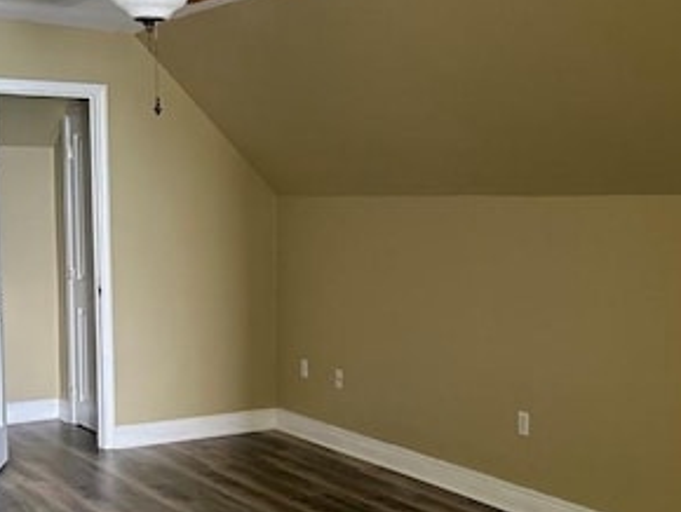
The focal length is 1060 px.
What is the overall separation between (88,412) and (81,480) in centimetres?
122

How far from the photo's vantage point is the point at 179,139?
21.4ft

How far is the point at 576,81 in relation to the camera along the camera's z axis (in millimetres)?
4085

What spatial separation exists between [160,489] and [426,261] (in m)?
1.84

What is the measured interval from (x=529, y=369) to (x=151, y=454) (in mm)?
2449

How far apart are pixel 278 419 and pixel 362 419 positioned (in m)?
0.95

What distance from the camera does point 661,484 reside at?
14.2ft

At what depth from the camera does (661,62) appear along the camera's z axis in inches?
147

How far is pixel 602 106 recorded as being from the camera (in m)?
4.11

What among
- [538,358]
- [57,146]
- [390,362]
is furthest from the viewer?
[57,146]

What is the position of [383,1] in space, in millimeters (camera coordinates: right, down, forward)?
(183, -1060, 4465)

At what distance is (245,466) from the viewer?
597cm

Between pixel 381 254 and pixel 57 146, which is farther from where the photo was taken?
pixel 57 146

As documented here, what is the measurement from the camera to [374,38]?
4.72 m

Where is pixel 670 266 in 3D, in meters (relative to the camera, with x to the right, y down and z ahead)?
(1.35, 0.04, 4.31)

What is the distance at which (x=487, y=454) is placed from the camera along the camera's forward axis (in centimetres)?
525

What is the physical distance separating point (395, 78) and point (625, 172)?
1148mm

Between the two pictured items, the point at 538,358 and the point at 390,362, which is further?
the point at 390,362

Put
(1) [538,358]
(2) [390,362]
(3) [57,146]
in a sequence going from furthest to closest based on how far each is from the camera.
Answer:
(3) [57,146] > (2) [390,362] > (1) [538,358]

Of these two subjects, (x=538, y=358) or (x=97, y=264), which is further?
(x=97, y=264)

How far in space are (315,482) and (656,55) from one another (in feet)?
9.76

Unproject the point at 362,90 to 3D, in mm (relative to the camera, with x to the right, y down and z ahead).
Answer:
(109, -793, 5130)

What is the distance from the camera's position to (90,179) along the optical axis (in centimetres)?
654
